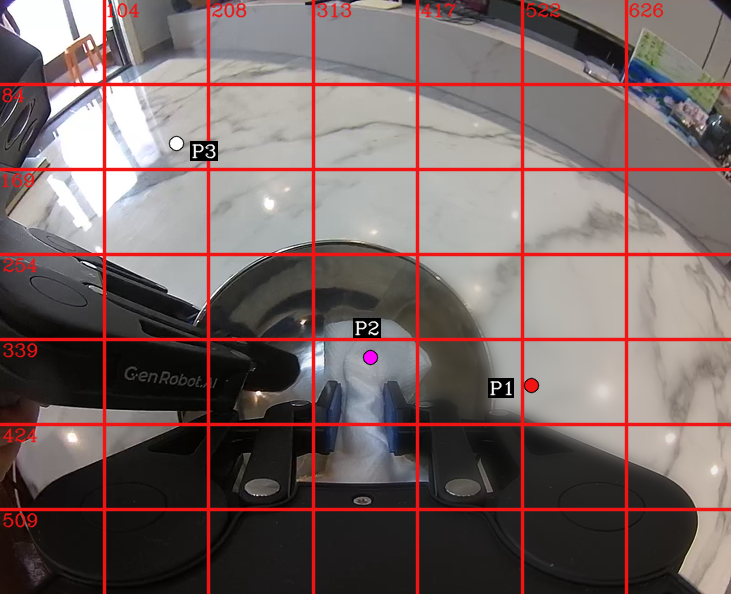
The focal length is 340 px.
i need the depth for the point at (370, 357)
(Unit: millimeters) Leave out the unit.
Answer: 144
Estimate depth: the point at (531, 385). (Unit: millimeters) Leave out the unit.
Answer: 199
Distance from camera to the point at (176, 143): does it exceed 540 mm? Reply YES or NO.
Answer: NO
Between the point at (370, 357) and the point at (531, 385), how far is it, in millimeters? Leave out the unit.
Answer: 123
